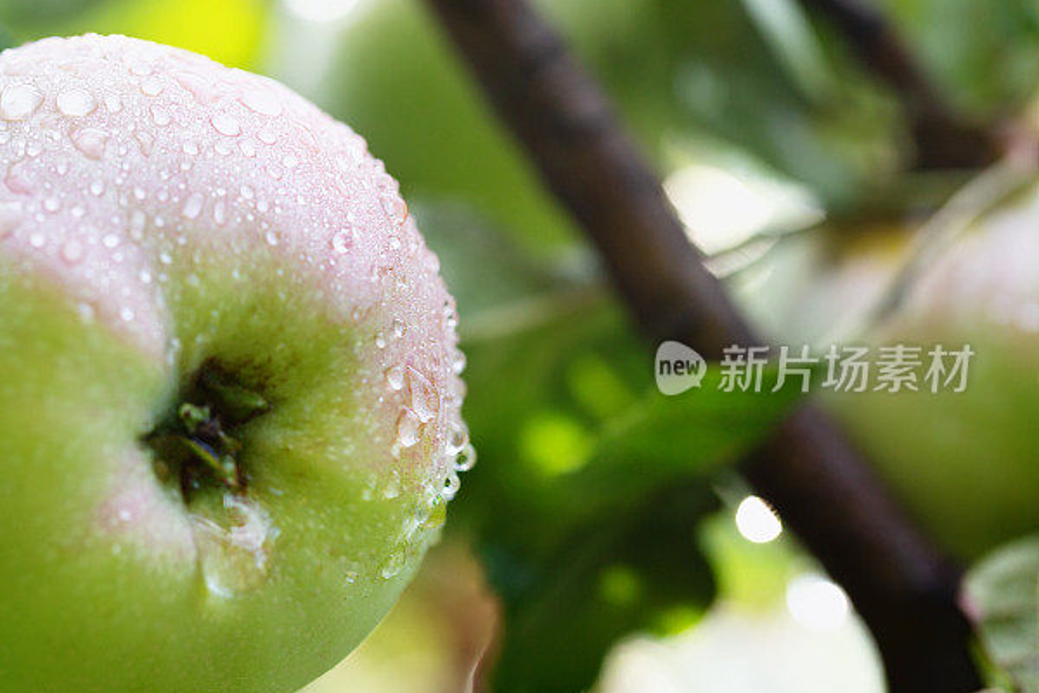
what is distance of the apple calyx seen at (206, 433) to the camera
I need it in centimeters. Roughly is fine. From where the picture was taken, the apple calyx seen at (206, 433) is about 21 centimeters away.
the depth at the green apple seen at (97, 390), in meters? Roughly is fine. The green apple seen at (97, 390) sits 0.19 meters from the camera.
